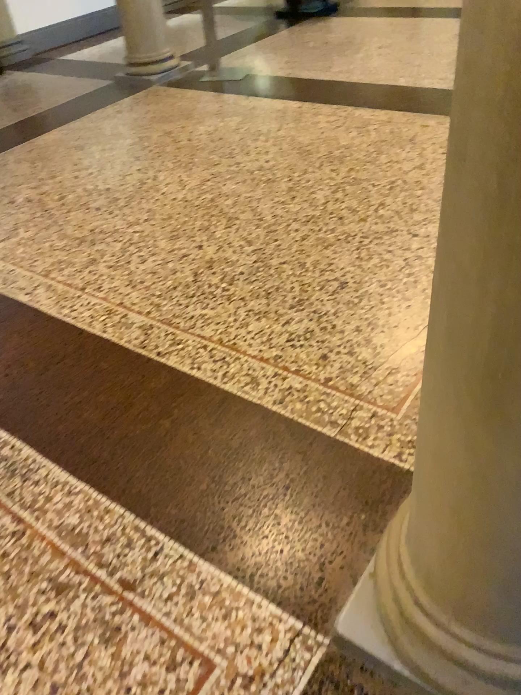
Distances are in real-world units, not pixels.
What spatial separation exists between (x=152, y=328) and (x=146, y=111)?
3017 mm

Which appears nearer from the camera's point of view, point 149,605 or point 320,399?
point 149,605

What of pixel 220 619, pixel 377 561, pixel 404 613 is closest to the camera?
pixel 404 613

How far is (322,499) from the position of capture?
5.25ft

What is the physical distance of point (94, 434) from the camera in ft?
6.24

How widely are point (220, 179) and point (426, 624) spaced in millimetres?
2779

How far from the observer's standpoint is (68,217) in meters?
3.25

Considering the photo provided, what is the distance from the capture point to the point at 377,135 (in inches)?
146

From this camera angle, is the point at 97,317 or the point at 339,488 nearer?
the point at 339,488

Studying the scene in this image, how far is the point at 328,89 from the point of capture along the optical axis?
4.68 metres

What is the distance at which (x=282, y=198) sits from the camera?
3111 millimetres

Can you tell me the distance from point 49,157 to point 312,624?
146 inches

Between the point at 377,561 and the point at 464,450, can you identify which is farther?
the point at 377,561

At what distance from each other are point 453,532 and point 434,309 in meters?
0.40

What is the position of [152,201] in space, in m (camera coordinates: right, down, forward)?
(-0.61, -0.79, 3.27)

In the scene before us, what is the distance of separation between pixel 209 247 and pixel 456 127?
223 cm

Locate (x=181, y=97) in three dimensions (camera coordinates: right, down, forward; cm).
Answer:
(-67, -210, 497)

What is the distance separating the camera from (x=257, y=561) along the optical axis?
4.85 ft

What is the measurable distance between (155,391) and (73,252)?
4.02 ft

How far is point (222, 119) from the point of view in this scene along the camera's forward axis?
14.2 ft

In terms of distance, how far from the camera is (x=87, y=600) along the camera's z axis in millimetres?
1451

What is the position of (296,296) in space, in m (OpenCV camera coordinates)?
(0.15, -0.18, 2.39)

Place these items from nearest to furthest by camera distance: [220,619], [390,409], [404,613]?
[404,613]
[220,619]
[390,409]
